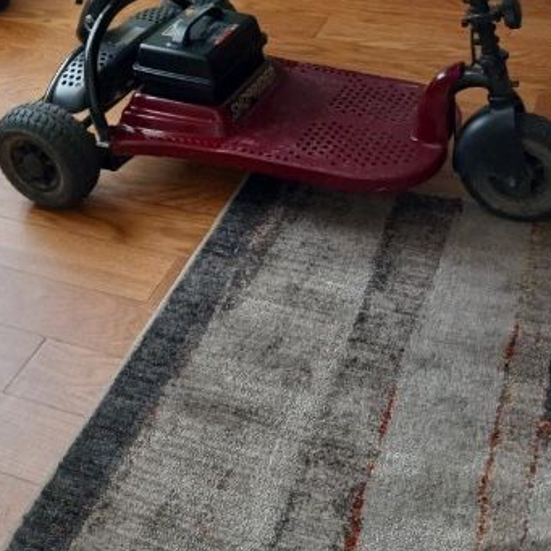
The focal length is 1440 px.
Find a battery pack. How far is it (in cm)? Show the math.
Position in the image: (201, 55)
Edges: (136, 75), (264, 36)
Size in pixels = sqrt((264 - 136)^2 + (75 - 36)^2) = 134 px
Real size: about 21.7 cm
Distance from the camera = focal length * real size / size in pixels = 1440 * 21.7 / 134 = 233.2 cm
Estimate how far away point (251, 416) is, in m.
1.988
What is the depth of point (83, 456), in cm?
194.4
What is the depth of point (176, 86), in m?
2.339
